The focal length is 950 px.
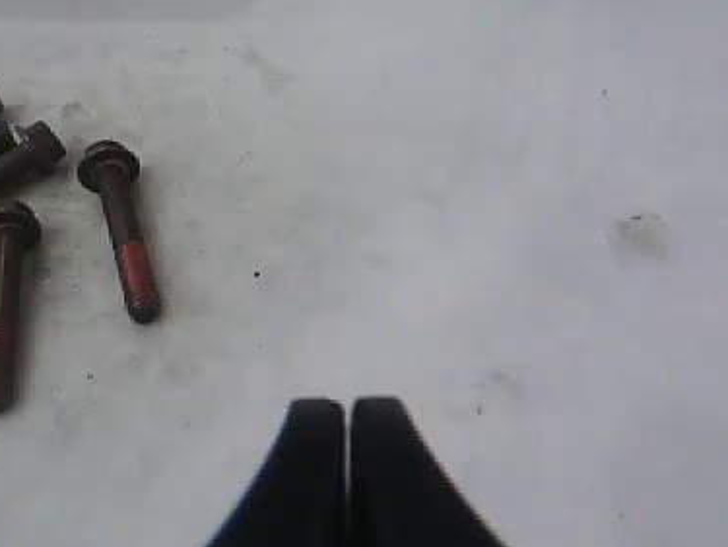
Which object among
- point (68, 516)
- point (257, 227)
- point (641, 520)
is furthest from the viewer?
point (257, 227)

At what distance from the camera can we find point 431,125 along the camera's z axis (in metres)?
0.311

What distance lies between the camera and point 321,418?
10.9 centimetres

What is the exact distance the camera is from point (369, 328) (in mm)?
263

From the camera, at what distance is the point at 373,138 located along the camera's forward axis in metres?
0.312

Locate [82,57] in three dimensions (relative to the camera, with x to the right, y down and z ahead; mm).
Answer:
(-111, -85, 369)

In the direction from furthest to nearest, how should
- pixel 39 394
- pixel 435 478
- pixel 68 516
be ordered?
pixel 39 394, pixel 68 516, pixel 435 478

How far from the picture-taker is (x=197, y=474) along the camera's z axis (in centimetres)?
24.3

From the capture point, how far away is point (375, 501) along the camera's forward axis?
9.2 cm

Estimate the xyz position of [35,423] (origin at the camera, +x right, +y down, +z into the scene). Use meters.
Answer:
(-0.089, 0.041, 0.262)

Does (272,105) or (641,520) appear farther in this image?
(272,105)

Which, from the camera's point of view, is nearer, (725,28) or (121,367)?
(121,367)

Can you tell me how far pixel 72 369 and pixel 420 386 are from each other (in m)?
0.100

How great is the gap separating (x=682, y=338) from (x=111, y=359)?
154mm

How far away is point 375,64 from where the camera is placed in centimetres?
33.6

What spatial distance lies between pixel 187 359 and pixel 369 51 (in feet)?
0.454

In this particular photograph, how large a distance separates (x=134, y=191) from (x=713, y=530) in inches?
7.88

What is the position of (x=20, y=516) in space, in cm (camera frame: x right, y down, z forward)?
(-8.6, 6.1, 24.5)

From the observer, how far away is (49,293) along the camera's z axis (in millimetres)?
292

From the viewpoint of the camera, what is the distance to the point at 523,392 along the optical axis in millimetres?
243

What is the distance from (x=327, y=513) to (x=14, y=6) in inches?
14.59

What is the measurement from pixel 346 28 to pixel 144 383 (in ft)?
0.528
